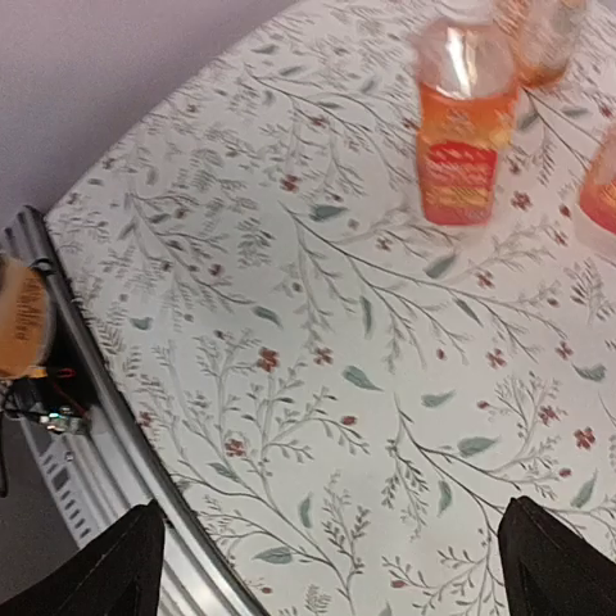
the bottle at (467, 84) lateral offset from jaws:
3.0 inches to the right
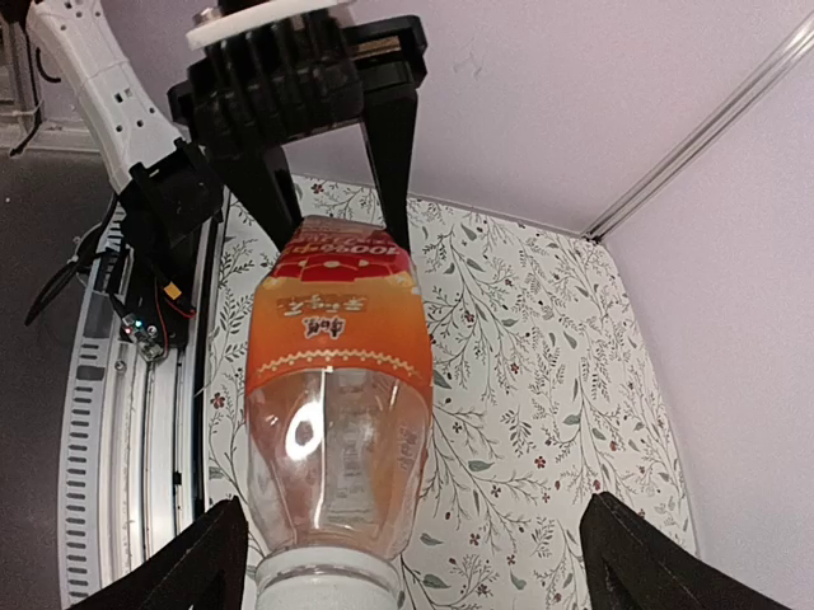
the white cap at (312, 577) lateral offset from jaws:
0.8 inches to the left
